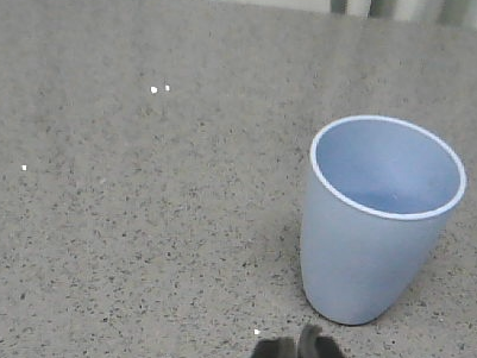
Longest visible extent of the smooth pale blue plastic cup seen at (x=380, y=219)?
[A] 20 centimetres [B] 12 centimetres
[B] 12 centimetres
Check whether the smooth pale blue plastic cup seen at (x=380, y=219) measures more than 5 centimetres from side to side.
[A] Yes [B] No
[A] Yes
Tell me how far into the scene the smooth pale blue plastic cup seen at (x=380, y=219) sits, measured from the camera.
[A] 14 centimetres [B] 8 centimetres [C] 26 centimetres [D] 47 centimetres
[C] 26 centimetres
